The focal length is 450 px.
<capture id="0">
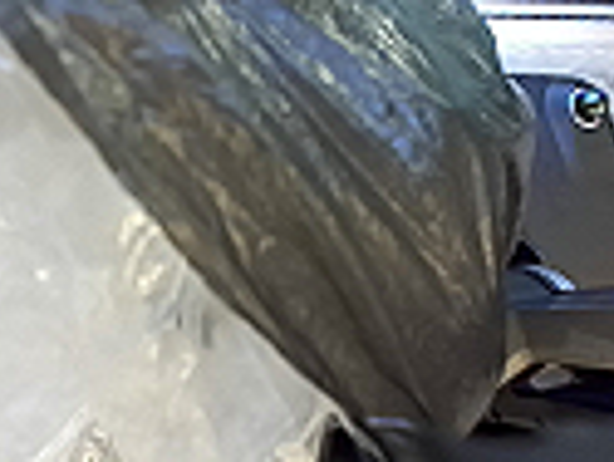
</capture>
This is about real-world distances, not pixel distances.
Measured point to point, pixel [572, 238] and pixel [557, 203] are 4.3 cm apart.
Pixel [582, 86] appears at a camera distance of 59.5 cm.
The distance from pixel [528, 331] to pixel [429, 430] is 16.7 cm.
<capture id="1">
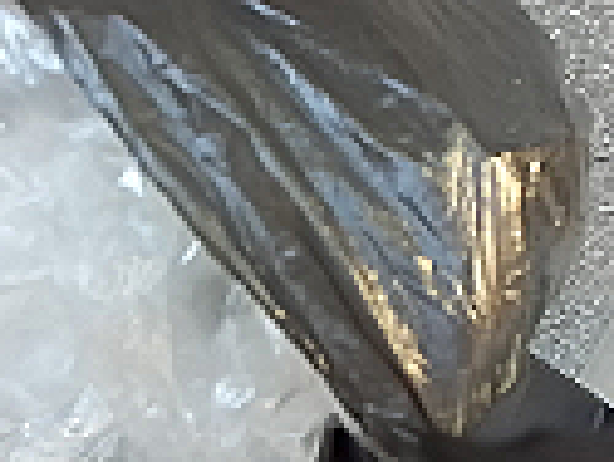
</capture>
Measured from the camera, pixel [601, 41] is 97.5 cm away.
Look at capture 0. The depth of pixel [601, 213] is 55.6 cm.
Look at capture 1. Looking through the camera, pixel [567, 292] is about 100.6 cm away.
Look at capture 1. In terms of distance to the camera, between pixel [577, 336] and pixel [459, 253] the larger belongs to pixel [577, 336].
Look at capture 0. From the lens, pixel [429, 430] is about 12.8 cm away.
